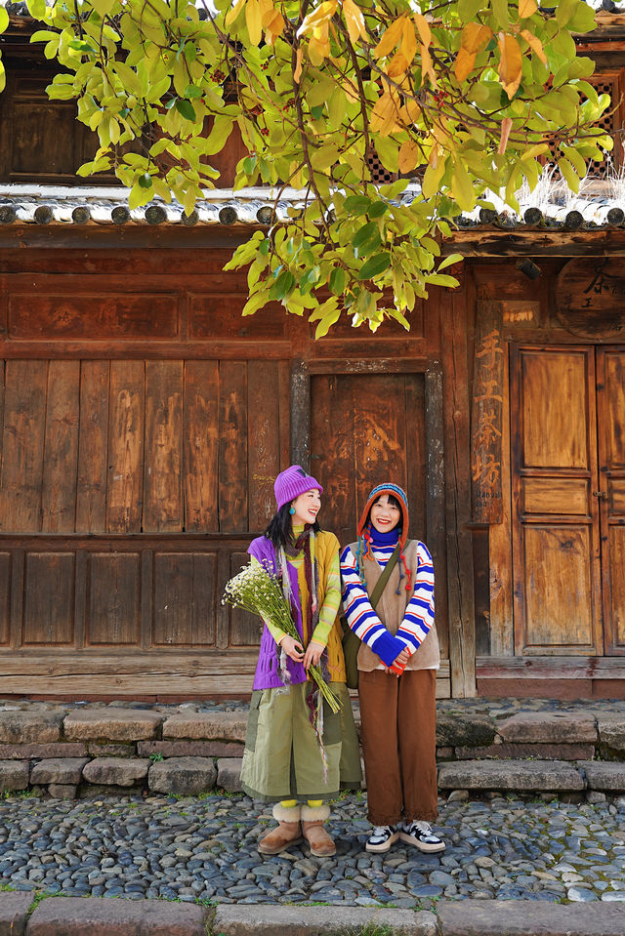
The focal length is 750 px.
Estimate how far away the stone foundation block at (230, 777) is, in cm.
502.3
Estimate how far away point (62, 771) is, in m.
5.117
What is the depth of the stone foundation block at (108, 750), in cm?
533.2
